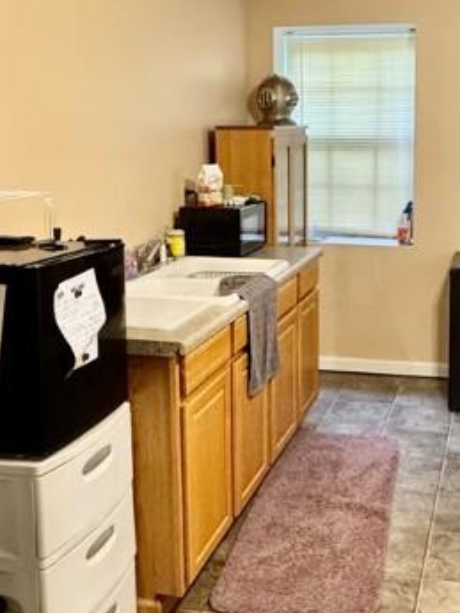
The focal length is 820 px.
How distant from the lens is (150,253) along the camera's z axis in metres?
3.77

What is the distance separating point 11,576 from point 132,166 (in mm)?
1967

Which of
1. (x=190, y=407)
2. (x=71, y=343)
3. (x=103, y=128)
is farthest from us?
(x=103, y=128)

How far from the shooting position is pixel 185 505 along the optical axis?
2.69 metres

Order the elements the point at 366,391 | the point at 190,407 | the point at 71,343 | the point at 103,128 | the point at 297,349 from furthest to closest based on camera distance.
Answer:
the point at 366,391 → the point at 297,349 → the point at 103,128 → the point at 190,407 → the point at 71,343

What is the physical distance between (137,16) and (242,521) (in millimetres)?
2215

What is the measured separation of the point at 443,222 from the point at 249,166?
1.30 meters

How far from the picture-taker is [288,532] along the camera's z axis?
3275mm

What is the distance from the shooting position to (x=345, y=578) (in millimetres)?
2943

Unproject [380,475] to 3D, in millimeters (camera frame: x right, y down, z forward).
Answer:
(698, 772, 3763)

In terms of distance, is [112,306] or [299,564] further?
[299,564]

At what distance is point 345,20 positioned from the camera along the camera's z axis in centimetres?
487

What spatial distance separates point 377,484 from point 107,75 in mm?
2113

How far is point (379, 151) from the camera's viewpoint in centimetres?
507

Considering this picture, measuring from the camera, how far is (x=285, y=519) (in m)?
3.37

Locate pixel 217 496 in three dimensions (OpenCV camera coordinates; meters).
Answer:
(-0.04, 0.67, 2.99)

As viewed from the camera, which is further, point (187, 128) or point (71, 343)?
point (187, 128)

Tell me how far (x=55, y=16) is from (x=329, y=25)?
2.37 metres

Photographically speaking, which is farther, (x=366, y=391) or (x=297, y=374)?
(x=366, y=391)

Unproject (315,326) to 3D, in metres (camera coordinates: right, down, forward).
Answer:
(0.47, 0.10, 4.47)

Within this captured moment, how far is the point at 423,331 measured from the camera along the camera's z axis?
508cm

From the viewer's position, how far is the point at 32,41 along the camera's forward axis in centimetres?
289

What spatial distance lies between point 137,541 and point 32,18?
1794 millimetres
